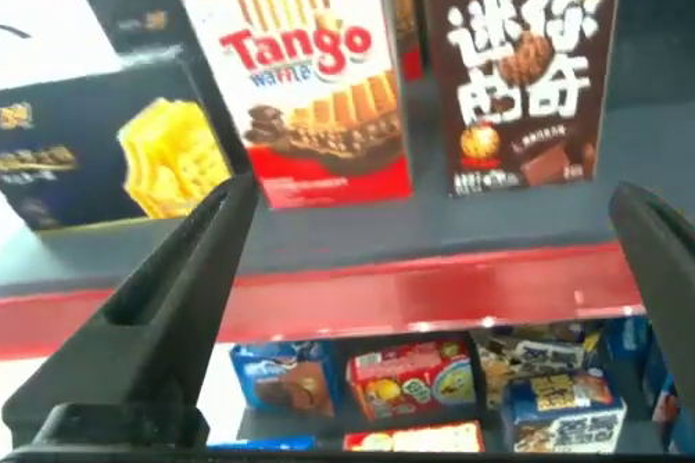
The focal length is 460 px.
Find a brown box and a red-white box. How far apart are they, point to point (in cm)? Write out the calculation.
Brown box: at (523, 76), depth ~ 24.4 cm
Red-white box: at (316, 82), depth ~ 25.4 cm
Offset in the image plane ~ 11.2 cm
Depth offset = 25.4 - 24.4 = 1.0 cm
Total distance = sqrt(offset in the image plane**2 + depth offset**2) = sqrt(11.2**2 + 1.0**2) = 11.2 cm
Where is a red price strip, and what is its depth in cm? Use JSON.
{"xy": [411, 290], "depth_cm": 26.2}
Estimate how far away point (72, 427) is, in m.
0.06
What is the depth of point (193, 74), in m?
0.27
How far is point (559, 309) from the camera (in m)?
0.26
